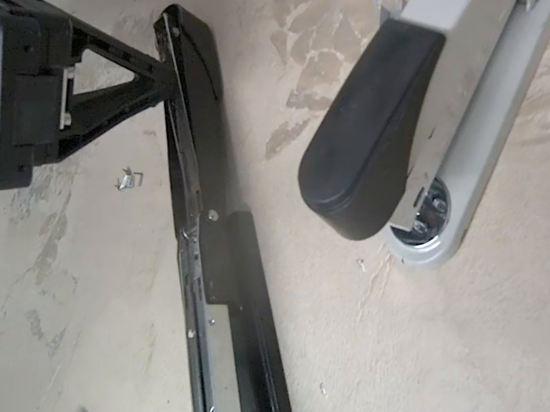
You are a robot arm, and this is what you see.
In this image, the depth of the black handle at (372, 120) is roughly 6 inches.
The distance from the camera to the spot at pixel (228, 389) comes out to 9 inches.
A straight line from the spot at pixel (11, 321) to the black handle at (372, 120) would be 17 inches long.
Of the spot at pixel (362, 108) and the spot at pixel (11, 321), the more distant from the viewpoint is the spot at pixel (11, 321).
Seen from the camera, the spot at pixel (439, 12) lies at a depth of 6 inches.
